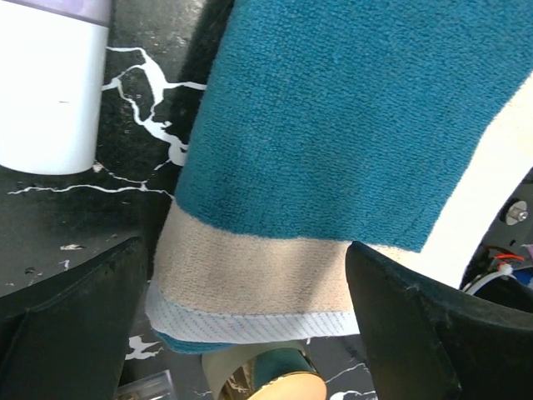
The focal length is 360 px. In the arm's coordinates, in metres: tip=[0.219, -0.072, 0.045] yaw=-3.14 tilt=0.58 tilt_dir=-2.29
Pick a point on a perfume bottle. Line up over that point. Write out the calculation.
Perfume bottle: at (47, 33)
Where the gripper would land: (245, 246)
Offset right in the picture ~ -0.057 m
Offset up in the picture ~ 0.080 m
Picture right, in the arm's axes = (cos(yaw), sin(yaw)) = (cos(-3.14), sin(-3.14)) = (-1.000, -0.002)
Picture up, in the arm's axes = (-sin(yaw), cos(yaw)) = (0.002, -1.000)
Move = offset right * picture right + offset up * picture up = -0.057 * (-1.000, -0.002) + 0.080 * (0.002, -1.000) = (0.057, -0.080) m
Target = tip + move = (0.219, -0.072) + (0.057, -0.080) = (0.276, -0.152) m
Length of the move = sqrt(0.057**2 + (-0.080)**2) = 0.098 m
Lined up already (within 0.02 m)? 0.098 >= 0.02, so no
